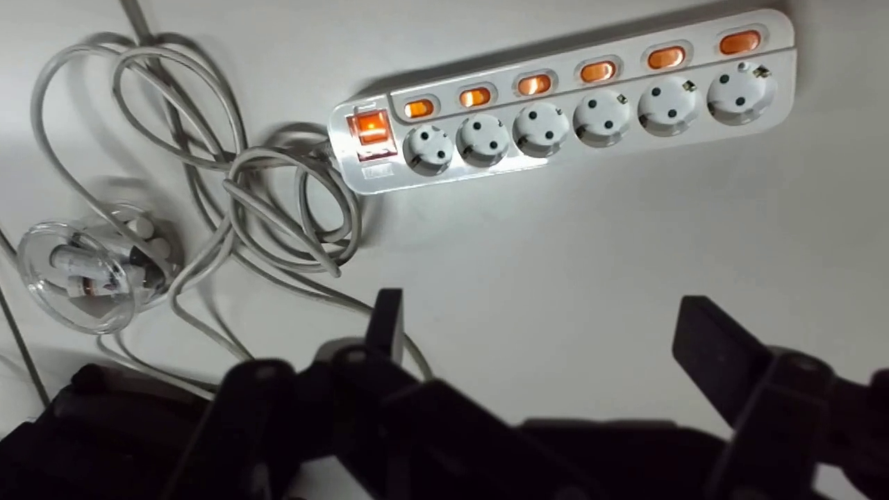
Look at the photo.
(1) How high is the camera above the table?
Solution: about 40.6 centimetres
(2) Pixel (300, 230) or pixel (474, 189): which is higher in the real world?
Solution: pixel (300, 230)
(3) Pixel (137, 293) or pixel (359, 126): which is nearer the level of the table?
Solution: pixel (359, 126)
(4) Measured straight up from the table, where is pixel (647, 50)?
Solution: about 3.4 centimetres
